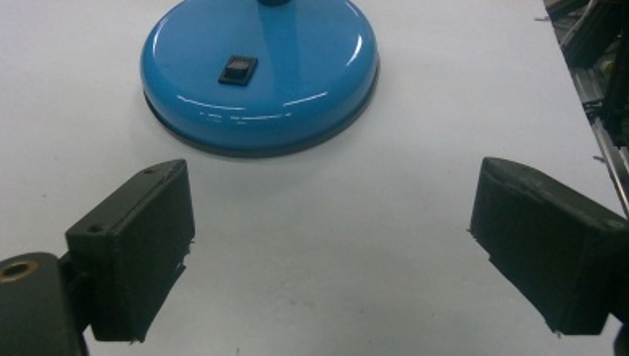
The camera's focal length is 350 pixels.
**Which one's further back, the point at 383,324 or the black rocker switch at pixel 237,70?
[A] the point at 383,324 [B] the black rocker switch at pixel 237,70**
[B]

